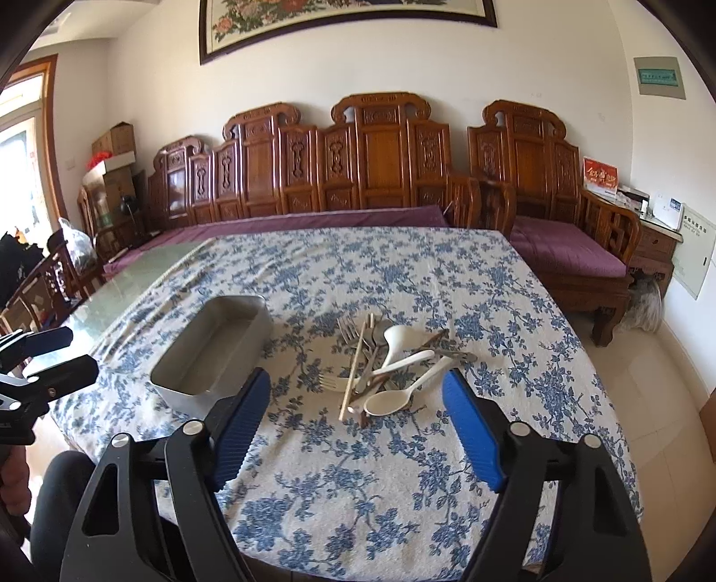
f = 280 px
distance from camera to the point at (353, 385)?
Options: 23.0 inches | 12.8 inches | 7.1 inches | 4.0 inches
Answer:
12.8 inches
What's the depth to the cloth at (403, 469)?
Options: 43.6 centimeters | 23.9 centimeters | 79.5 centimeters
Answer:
23.9 centimeters
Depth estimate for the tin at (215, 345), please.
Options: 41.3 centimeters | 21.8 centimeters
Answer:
41.3 centimeters
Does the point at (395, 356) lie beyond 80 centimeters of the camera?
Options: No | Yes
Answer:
No
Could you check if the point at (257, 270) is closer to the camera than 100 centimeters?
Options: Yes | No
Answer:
Yes
